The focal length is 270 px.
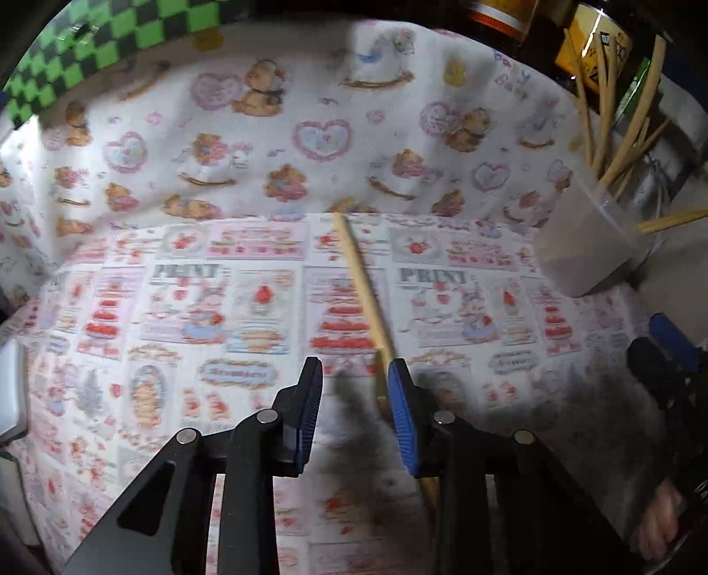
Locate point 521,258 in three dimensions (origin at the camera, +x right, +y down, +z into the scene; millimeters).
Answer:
(152, -33, 209)

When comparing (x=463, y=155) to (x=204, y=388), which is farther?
(x=463, y=155)

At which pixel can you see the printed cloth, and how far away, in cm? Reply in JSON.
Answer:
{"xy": [176, 309], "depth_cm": 14.6}

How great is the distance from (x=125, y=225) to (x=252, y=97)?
0.152 meters

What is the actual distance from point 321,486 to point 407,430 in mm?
71

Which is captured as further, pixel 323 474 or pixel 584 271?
pixel 584 271

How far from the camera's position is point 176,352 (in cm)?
13.3

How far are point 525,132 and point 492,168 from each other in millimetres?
41

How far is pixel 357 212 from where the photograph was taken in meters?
0.205

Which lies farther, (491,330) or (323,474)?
(491,330)

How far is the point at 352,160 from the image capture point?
0.532 feet

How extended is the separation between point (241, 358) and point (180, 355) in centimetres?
3.9

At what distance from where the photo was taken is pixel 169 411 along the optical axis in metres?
0.116

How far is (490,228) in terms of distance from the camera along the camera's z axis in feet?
0.727

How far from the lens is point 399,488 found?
0.113 metres

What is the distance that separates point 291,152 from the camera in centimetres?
15.1

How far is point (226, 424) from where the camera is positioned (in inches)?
4.69

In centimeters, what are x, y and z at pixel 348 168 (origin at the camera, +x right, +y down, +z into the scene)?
(-0.3, -8.5, 16.8)
